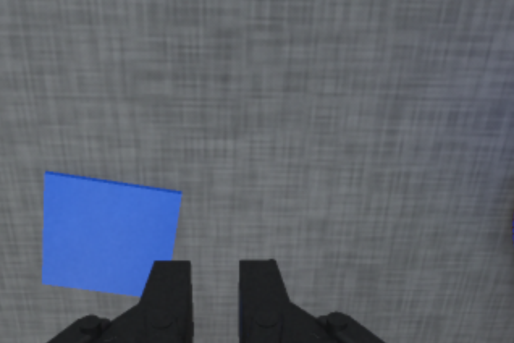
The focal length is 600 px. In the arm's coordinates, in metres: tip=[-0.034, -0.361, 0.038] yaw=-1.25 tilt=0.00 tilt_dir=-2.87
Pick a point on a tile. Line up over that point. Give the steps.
Tile: pixel (105, 232)
Going straight down, the gripper lands at: (216, 190)
Gap right in the picture ≈ -0.040 m
Gap up in the picture ≈ -0.015 m
Picture right, in the arm's axes = (cos(yaw), sin(yaw)) = (cos(-1.25), sin(-1.25)) = (0.315, -0.949)
Picture up, in the arm's axes = (-sin(yaw), cos(yaw)) = (0.949, 0.315)
Move = gap right · picture right + gap up · picture up = -0.040 · (0.315, -0.949) + (-0.015) · (0.949, 0.315) = (-0.027, 0.033) m
New position = tip + move = (-0.034, -0.361) + (-0.027, 0.033) = (-0.061, -0.328) m
Distance to move = √((-0.027)² + 0.033²) = 0.043 m
Lined up before moving (within 0.02 m)? 0.043 ≥ 0.02, so no
